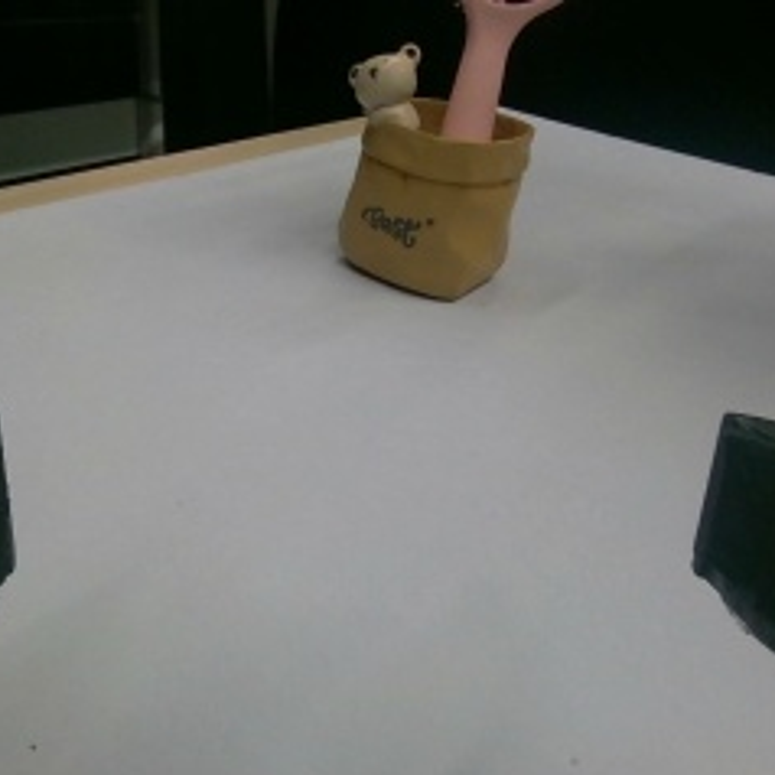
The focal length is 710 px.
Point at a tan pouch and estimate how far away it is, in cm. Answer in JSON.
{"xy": [434, 187], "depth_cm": 31.2}
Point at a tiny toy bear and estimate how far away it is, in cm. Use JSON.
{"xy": [382, 83], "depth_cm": 31.1}
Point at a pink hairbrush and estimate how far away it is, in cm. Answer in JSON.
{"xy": [483, 50], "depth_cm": 32.5}
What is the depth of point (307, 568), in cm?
19.6
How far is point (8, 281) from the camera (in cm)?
33.1
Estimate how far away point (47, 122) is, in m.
1.749
